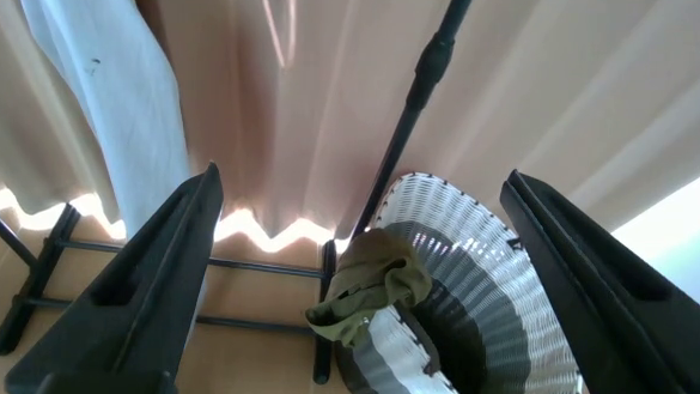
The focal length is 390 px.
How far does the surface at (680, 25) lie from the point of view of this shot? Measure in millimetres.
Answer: 655 millimetres.
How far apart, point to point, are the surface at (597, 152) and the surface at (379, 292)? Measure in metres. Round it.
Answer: 0.68 metres.
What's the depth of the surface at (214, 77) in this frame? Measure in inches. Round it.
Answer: 27 inches.
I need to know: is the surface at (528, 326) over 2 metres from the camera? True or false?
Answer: False.
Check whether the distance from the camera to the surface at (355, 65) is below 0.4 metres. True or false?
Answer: False.
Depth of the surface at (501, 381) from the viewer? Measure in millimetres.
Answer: 819 millimetres.
